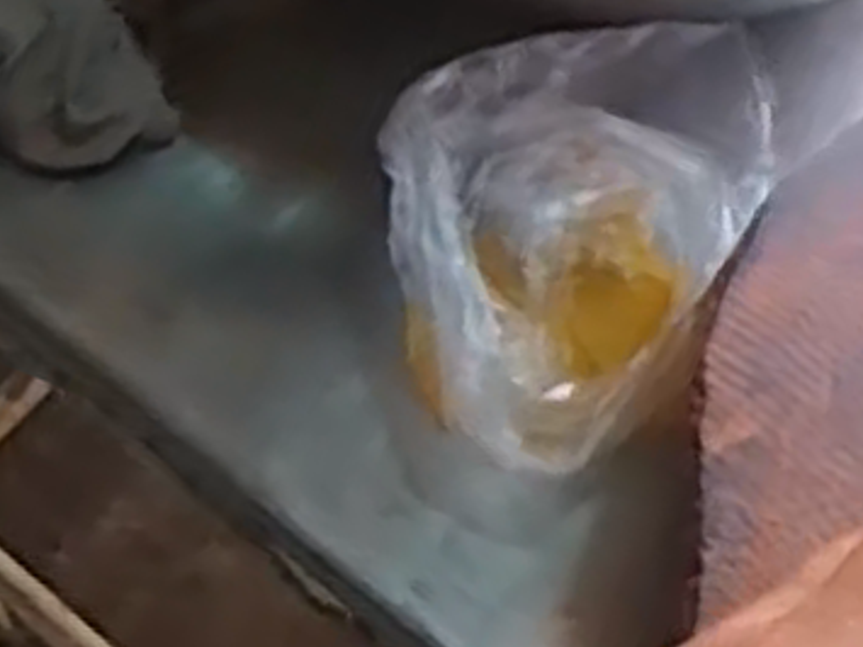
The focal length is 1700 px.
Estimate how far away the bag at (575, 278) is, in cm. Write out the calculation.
Edges: (575, 32), (575, 474)
Physical span: about 12.9 cm
Apparent span = 474 - 32 = 442 px
Depth = focal length * physical span / apparent span = 1700 * 12.9 / 442 = 49.6 cm
